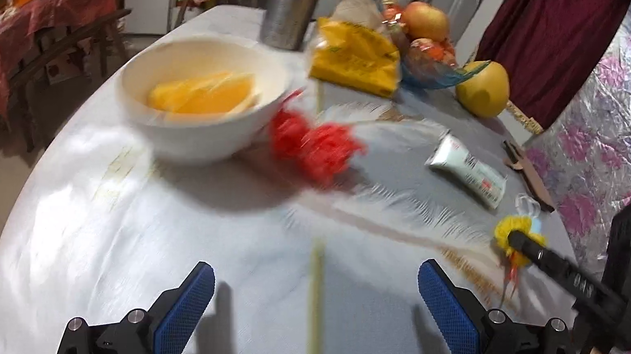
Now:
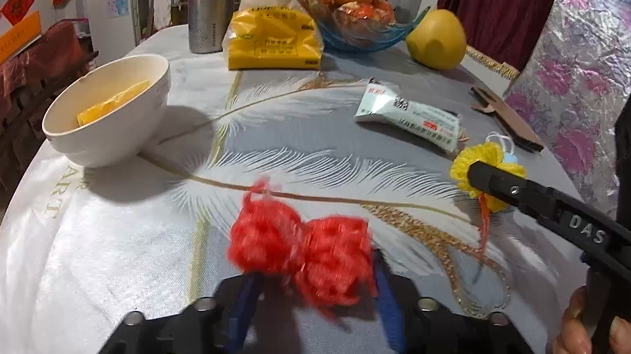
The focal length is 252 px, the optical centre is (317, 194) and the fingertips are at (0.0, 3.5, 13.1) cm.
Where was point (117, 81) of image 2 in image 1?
[207, 62]
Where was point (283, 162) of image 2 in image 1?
[380, 196]
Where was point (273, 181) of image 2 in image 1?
[376, 214]
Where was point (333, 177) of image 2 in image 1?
[418, 218]
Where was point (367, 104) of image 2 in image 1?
[443, 154]
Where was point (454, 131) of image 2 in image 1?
[500, 192]
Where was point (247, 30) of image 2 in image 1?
[336, 43]
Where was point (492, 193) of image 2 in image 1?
[523, 253]
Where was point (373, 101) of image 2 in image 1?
[449, 153]
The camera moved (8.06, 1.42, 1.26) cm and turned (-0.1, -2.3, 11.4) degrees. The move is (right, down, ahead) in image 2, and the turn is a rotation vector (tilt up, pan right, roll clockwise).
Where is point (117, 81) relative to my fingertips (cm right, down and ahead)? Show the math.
Same point in image 1: (207, 62)
Lens distortion: too large to triangulate
Depth by eye ~ 15.8 cm
Right of the camera ~ -18.4 cm
Down from the camera ~ -10.4 cm
Offset = (right, down, depth) - fingertips = (-18.4, -10.4, 15.8) - (0.0, 3.5, 13.1) = (-18.4, -13.9, 2.7) cm
Would the fingertips close on that exact spot? no
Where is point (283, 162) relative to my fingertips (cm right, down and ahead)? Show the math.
Same point in image 1: (380, 196)
Lens distortion: small
Corrected for the turn = (380, 196) rotated by (0.1, 2.3, -11.4) degrees = (390, 182)
Parallax in x = 390 - 283 = 107 px
Pixels from centre = 390 - 317 = 73 px
Depth = (focal length * move right - pixels from centre * move ahead) / parallax = (252 * 8.06 - 73 * 1.26) / 107 = (2031.12 - 91.98) / 107 = 1939.14 / 107 = 18.1 cm
Right of the camera = (x - centre x) * depth / focal length = (283 - 317) * 18.1 / 252 = -2.4 cm
Down from the camera = (y - centre y) * depth / focal length = (162 - 194) * 18.1 / 252 = -2.3 cm
Offset = (right, down, depth) - fingertips = (-2.4, -2.3, 18.1) - (0.0, 3.5, 13.1) = (-2.4, -5.8, 5.0) cm
Would the fingertips close on that exact spot? no
